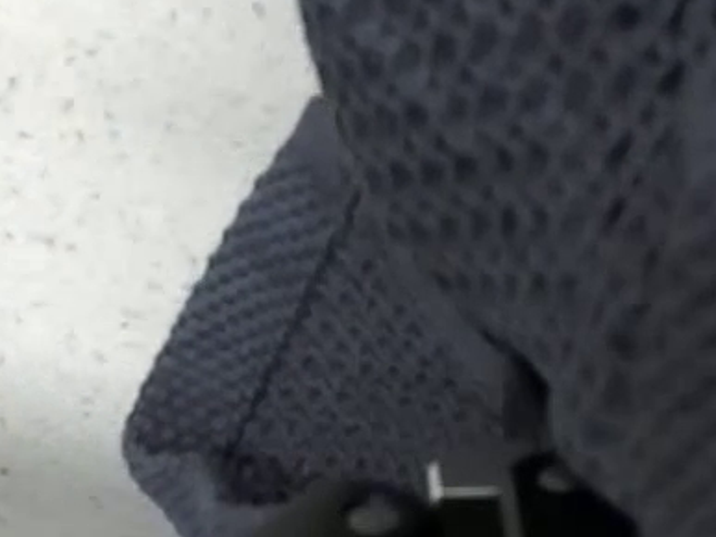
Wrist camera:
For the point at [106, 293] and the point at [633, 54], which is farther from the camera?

point at [106, 293]

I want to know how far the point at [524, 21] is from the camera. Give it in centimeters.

12.6

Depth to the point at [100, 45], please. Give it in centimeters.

27.4

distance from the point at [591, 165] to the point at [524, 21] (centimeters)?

1.5

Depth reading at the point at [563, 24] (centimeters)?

12.4

